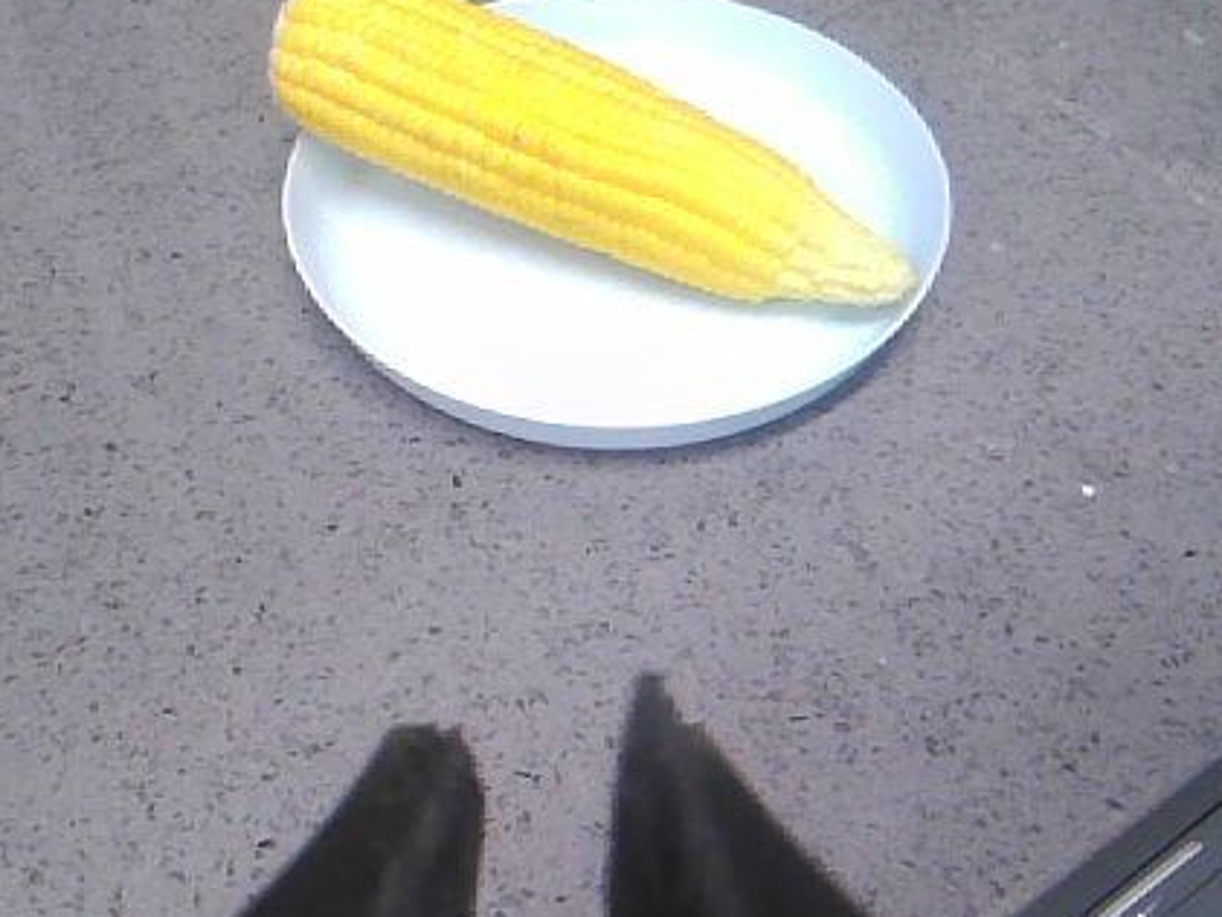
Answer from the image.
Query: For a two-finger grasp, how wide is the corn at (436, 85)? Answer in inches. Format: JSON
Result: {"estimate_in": 1.8}
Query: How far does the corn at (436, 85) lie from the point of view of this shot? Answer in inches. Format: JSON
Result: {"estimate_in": 14.5}
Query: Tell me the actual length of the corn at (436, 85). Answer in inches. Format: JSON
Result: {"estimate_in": 7.0}
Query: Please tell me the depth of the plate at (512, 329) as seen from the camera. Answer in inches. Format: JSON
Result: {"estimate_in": 14.9}
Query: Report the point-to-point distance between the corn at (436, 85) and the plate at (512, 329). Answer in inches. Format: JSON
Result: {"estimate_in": 2.6}
